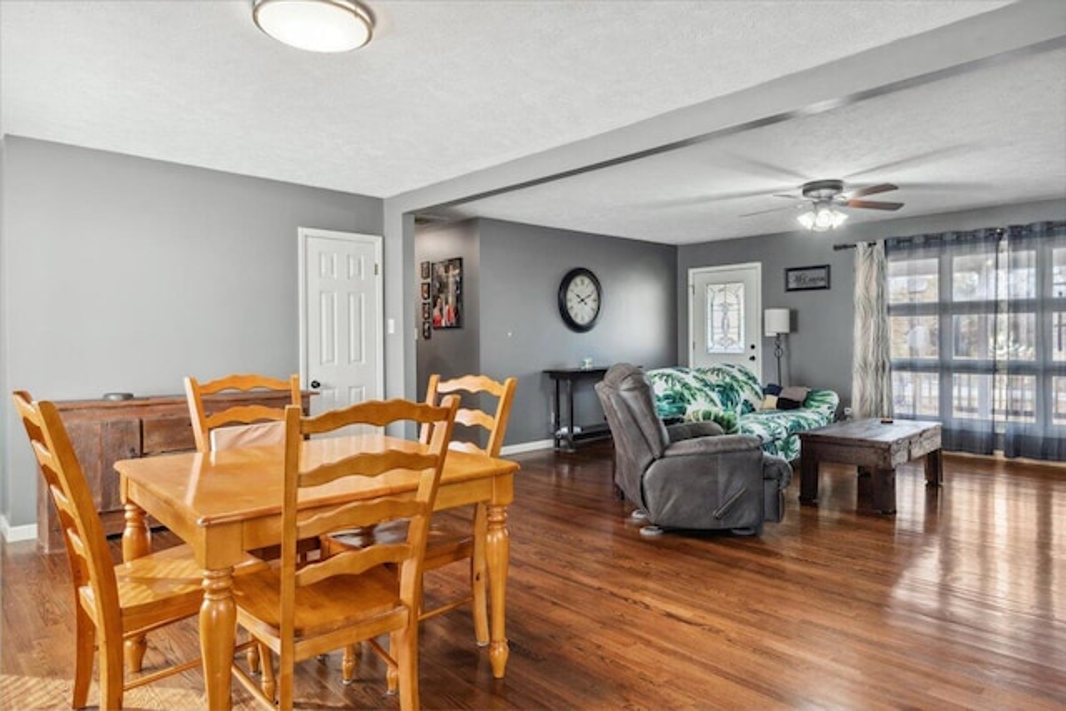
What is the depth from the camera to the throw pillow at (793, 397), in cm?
651.2
